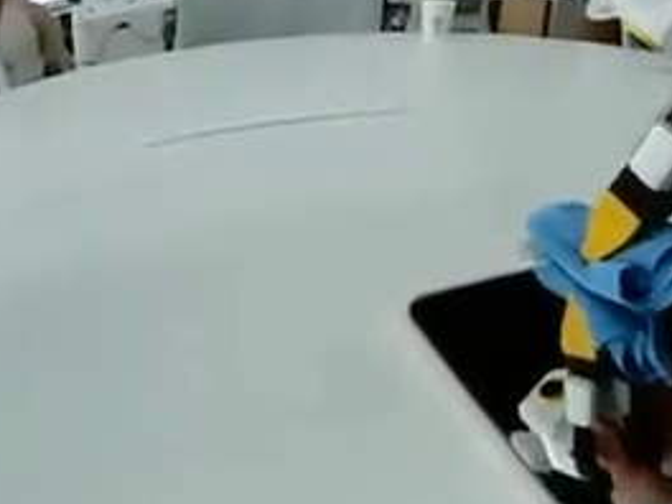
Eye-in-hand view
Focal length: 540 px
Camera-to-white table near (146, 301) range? 0.325 meters
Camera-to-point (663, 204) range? 0.238 meters
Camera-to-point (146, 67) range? 1.073 meters
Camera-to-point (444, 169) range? 0.479 meters
